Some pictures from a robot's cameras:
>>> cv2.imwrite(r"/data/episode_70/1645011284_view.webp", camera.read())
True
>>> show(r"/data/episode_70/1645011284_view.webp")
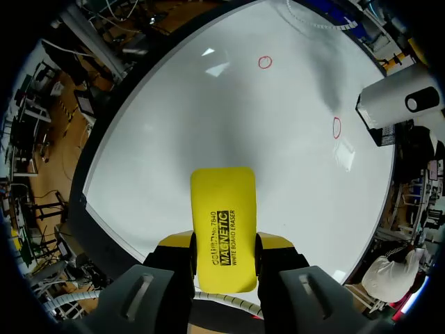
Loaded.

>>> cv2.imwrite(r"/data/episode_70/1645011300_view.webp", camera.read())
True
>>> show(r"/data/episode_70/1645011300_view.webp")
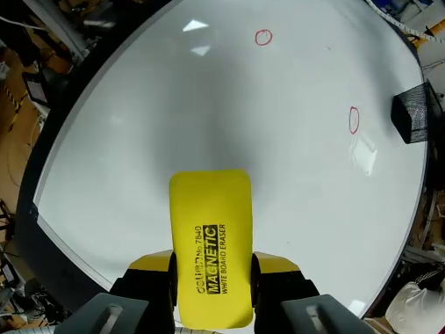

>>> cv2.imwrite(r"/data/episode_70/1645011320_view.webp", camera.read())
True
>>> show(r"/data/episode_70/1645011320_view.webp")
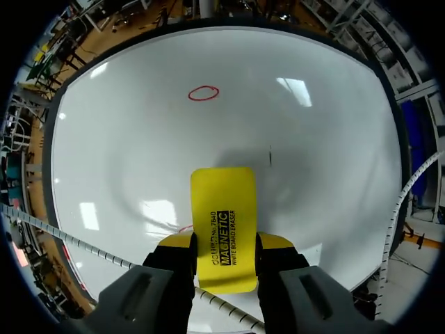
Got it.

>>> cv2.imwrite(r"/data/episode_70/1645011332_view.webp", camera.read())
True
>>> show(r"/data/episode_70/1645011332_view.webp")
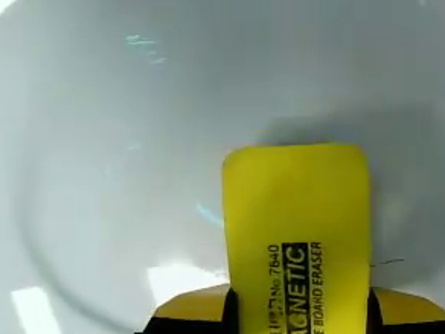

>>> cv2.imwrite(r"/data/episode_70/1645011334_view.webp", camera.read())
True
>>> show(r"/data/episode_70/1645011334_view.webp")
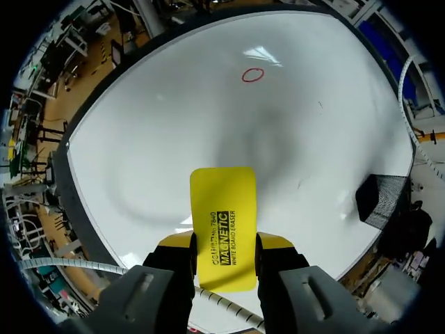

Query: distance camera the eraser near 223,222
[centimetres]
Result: 9.3
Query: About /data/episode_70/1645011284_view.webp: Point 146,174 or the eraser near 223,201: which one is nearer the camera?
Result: eraser near 223,201
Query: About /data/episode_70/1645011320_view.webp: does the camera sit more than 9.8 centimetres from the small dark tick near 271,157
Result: Yes
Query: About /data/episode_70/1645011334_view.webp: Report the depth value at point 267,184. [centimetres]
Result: 17.8
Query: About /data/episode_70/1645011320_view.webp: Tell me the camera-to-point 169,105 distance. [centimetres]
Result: 15.9
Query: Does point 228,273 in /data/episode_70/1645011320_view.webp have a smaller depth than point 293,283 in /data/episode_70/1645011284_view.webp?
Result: No
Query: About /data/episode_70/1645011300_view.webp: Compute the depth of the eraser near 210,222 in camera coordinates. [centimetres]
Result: 9.4
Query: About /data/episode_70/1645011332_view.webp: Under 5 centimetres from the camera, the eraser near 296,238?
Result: No
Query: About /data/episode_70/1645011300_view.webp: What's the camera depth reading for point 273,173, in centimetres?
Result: 18.8
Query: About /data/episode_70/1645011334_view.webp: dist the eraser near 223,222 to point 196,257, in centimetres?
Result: 3.1
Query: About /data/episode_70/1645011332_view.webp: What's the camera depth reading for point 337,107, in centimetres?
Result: 12.4
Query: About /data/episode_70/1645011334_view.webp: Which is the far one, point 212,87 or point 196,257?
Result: point 212,87
